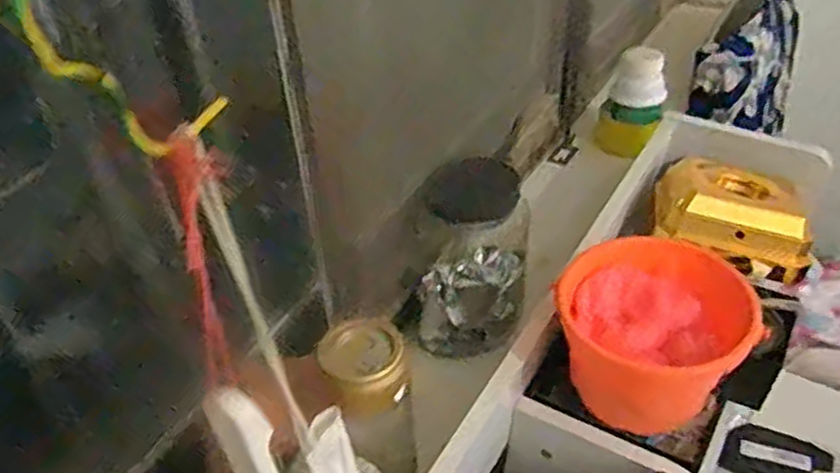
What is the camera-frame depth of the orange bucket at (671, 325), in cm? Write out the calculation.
Edges: (560, 327), (764, 327)
Real size parallel to the image plane ~ 17.3 cm
Size in the image = 764 - 560 = 204 px
Focal length ~ 730 px
Depth = focal length * real size / size in the image = 730 * 17.3 / 204 = 61.9 cm
